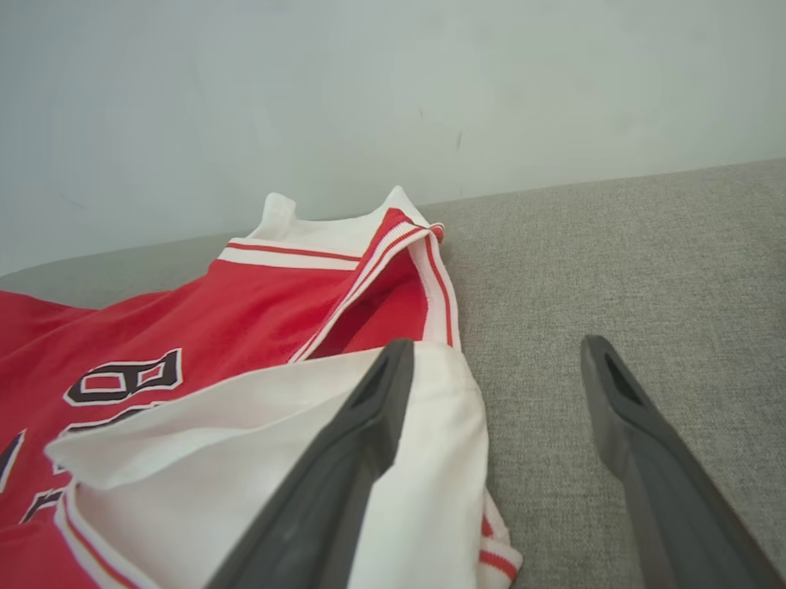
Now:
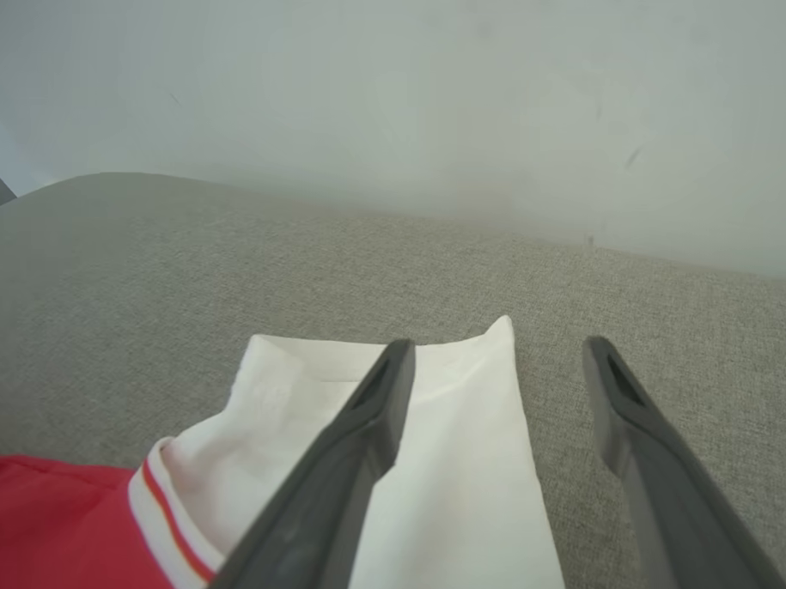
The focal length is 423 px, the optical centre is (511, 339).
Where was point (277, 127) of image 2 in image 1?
[181, 213]
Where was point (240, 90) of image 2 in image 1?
[143, 190]
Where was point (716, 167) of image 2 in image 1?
[524, 153]
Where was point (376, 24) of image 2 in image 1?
[247, 112]
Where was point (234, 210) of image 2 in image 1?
[165, 260]
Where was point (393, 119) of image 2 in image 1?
[279, 181]
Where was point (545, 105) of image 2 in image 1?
[391, 140]
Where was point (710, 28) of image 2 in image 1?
[482, 61]
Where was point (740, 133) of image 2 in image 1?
[529, 125]
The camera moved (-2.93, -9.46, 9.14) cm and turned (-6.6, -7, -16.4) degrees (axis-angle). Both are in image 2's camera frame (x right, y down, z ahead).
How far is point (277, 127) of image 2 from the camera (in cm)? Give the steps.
Match in image 1: (181, 213)
Lens distortion: small
With the camera's turn undone = (181, 213) rotated by (6.6, 7, 16.4) degrees = (295, 90)
Shift in y = 90 − 127 = -37 px
Pixels from centre = 90 − 339 = -249 px
Depth = (focal length × move down − pixels from centre × move ahead) ÷ shift = (423 × (-9.46) − (-249) × 9.14) ÷ (-37) = (-4001.58 − (-2275.86)) ÷ (-37) = -1725.72 ÷ (-37) = 46.6 cm
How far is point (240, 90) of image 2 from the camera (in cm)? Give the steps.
Match in image 1: (143, 190)
Lens distortion: too large to triangulate
Depth ≈ 44.8 cm
